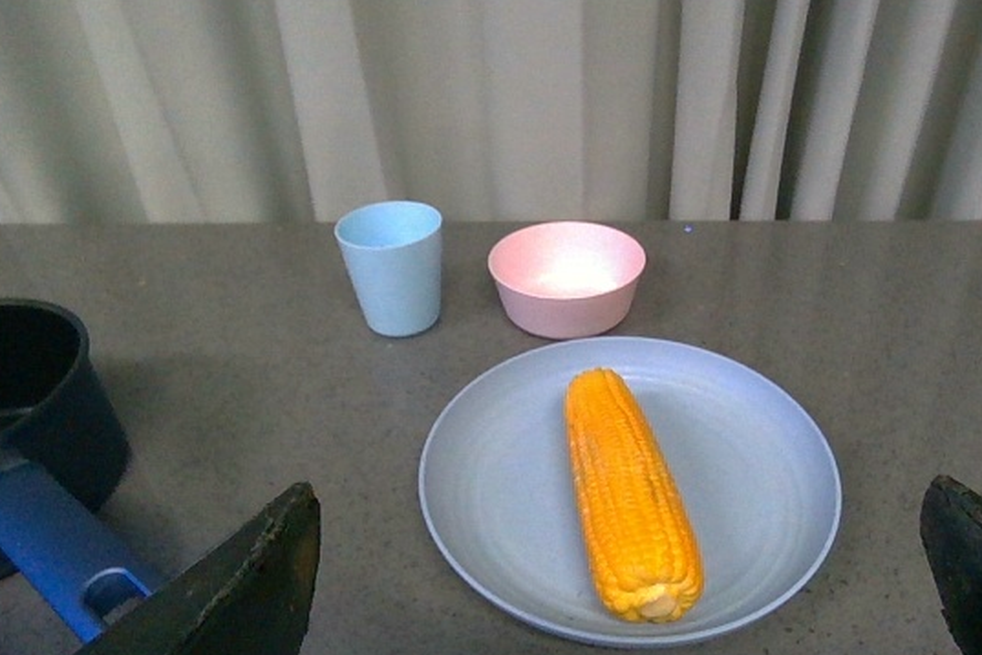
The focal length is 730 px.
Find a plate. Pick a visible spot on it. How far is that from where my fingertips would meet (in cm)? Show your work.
Where the fingertips would meet: at (615, 499), depth ≈ 10.0 cm
Plate: at (750, 460), depth ≈ 41.9 cm
Ahead = object depth − fingertip depth = 41.9 − 10.0 = 31.9 cm
Right of the fingertips ≈ 10.3 cm
Down from the fingertips ≈ 4.9 cm
Total distance = √(ahead² + right² + down²) = √(31.9² + 10.3² + 4.9²) = 33.9 cm
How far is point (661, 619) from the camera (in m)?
0.32
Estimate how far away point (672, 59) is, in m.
0.66
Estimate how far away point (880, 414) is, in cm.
46.6
